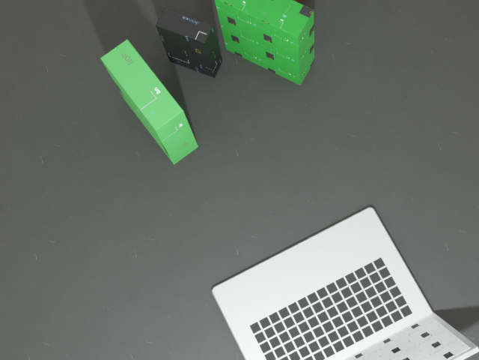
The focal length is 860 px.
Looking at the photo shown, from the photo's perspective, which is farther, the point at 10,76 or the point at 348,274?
the point at 10,76

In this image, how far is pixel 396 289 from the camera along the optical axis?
151.4cm

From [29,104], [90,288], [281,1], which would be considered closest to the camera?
[281,1]

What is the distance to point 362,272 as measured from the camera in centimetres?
152.7

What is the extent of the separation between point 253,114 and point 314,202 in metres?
0.208

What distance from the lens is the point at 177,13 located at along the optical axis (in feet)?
5.052

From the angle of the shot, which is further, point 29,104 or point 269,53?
point 29,104

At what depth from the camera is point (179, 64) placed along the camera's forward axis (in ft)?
5.520

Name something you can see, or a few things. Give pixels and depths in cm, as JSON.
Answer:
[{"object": "laptop", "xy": [337, 302], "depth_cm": 151.6}]

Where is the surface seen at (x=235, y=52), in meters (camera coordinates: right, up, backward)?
(-0.008, 0.246, -1.675)

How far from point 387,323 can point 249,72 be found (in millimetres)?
541

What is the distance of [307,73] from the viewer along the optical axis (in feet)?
5.428

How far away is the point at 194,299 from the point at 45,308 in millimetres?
274

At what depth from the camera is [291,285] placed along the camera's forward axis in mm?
1533

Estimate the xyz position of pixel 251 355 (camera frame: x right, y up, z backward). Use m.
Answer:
(0.020, -0.306, -1.504)

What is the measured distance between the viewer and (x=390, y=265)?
152.8 cm

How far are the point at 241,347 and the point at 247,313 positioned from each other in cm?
6.0

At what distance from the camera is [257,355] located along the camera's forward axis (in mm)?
1503
